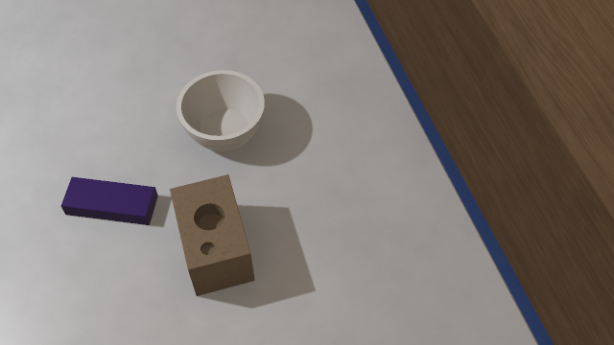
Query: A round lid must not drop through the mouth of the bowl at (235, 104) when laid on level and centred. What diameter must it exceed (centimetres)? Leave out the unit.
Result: 7.5
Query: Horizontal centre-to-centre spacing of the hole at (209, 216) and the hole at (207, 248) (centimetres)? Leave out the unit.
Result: 3.0
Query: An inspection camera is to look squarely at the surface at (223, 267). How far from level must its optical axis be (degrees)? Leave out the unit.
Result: 0
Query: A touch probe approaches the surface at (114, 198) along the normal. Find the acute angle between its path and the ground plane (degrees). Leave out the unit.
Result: 90
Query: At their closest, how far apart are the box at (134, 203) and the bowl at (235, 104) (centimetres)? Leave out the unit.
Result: 5.8
